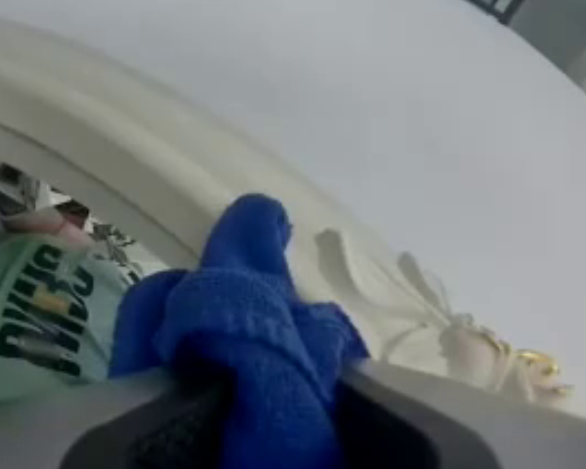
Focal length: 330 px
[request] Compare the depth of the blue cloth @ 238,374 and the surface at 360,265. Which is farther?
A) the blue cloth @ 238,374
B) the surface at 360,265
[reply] B)
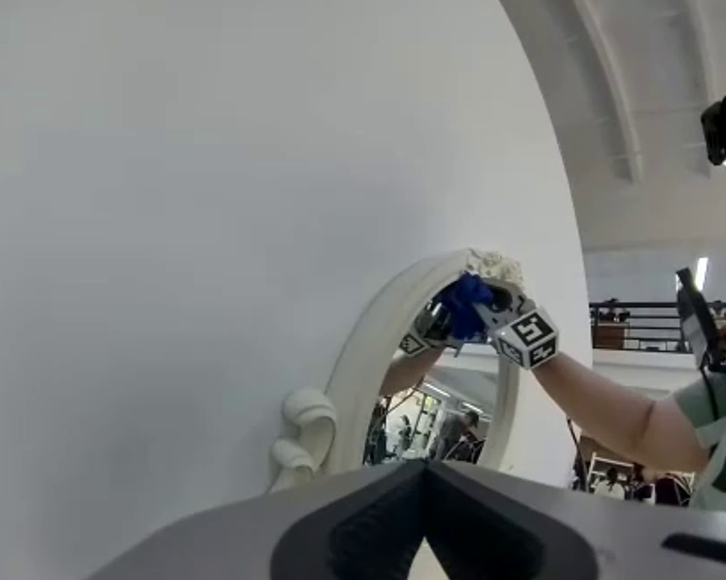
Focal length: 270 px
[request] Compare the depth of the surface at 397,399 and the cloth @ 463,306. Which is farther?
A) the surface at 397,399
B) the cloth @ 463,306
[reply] B)
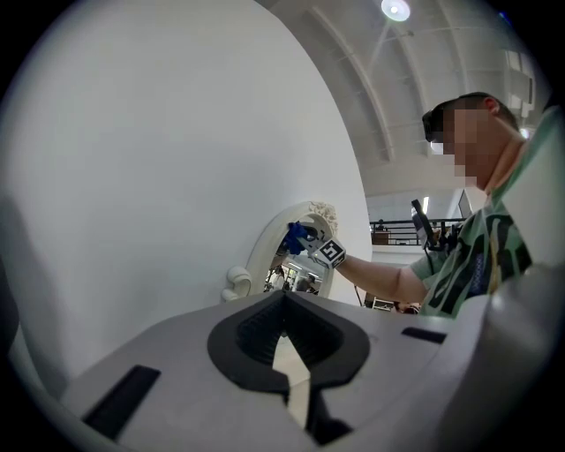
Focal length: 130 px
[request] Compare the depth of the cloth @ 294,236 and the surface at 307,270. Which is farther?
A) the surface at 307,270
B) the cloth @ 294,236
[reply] A)
